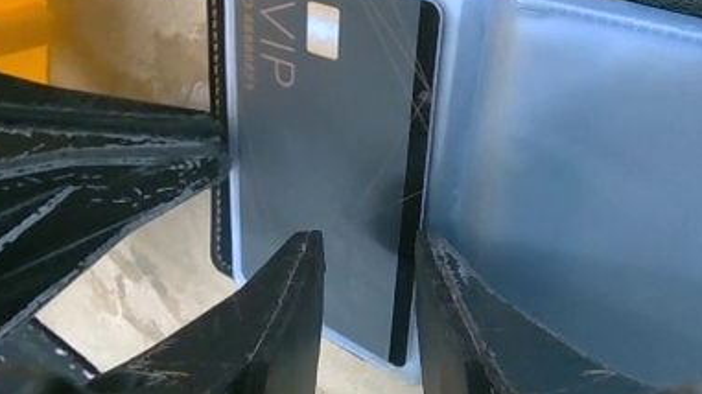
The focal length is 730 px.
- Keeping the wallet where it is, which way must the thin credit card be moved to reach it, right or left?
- right
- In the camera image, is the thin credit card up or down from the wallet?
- up
